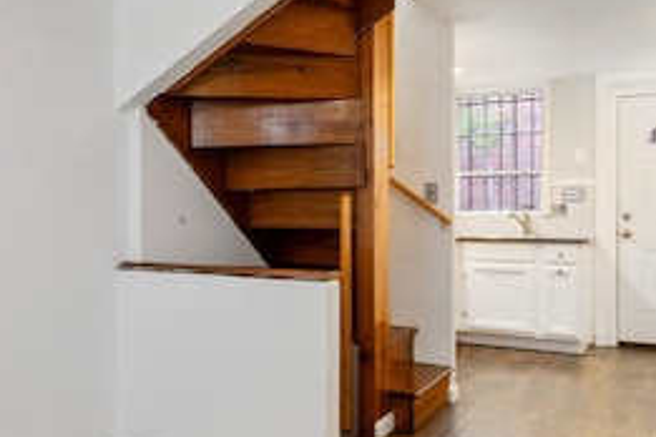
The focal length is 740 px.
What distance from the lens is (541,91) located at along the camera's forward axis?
263 inches

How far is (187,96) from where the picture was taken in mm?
3432

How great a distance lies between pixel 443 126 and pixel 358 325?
69.0 inches

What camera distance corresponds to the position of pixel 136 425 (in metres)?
3.14

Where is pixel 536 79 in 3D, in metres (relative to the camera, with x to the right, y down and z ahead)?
(1.64, -1.15, 6.58)

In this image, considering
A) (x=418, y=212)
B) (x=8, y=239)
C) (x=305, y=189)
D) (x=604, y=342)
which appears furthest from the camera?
(x=604, y=342)

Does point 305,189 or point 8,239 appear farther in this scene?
point 305,189

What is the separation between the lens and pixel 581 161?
6.53 metres

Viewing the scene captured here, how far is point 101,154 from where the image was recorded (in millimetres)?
3051

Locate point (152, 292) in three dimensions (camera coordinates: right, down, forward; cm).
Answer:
(-77, 32, 312)

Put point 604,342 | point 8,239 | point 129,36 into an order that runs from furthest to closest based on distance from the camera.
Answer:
point 604,342, point 129,36, point 8,239

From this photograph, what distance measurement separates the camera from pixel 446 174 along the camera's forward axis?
4.78 meters

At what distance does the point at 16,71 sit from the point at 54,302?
0.91 metres

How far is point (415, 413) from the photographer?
3884mm

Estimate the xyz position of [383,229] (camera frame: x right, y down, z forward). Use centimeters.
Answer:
(22, 5, 345)

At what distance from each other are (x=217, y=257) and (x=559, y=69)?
11.6 feet

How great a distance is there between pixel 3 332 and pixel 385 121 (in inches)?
74.8

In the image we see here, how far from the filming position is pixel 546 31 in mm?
4869

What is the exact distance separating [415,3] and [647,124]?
305cm

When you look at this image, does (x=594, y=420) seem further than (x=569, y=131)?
No

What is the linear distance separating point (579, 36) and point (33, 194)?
3.70 m

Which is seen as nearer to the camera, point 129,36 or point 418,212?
point 129,36

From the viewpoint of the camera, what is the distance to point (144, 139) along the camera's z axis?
3244 mm
